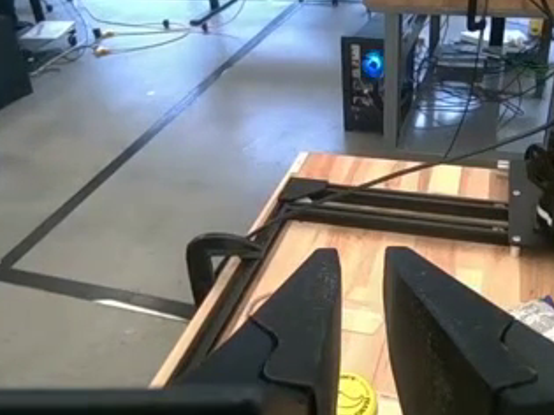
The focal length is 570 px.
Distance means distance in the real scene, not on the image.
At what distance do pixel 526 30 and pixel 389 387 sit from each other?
2983 millimetres

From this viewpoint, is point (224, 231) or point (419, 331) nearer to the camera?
point (419, 331)

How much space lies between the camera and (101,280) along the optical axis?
210.2 centimetres

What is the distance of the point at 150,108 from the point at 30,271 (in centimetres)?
140.8

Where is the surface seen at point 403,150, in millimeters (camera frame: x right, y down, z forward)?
(564, -254, 2486)

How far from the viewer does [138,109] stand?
332.5 centimetres

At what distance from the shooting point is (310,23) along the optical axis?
14.215ft

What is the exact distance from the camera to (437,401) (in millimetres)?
76

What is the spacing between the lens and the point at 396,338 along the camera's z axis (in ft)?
0.310

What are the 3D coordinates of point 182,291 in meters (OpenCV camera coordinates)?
(-0.321, 0.284, 2.007)

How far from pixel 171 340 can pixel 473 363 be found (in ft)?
6.029

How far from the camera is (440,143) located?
2513 millimetres

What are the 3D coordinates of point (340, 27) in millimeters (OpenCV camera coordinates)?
(478, -1350, 4170)

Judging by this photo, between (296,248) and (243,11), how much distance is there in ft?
14.434

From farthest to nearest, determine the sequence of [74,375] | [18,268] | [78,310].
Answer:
[18,268], [78,310], [74,375]

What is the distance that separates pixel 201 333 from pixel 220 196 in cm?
184.8

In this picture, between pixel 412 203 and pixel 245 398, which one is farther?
pixel 412 203

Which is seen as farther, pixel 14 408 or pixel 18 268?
pixel 18 268

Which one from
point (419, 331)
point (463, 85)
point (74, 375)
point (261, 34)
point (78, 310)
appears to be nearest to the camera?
point (419, 331)

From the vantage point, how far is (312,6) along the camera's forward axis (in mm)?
4772

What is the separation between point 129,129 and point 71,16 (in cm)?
225.7

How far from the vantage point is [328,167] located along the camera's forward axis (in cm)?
92.9

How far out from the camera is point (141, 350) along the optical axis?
1805 mm
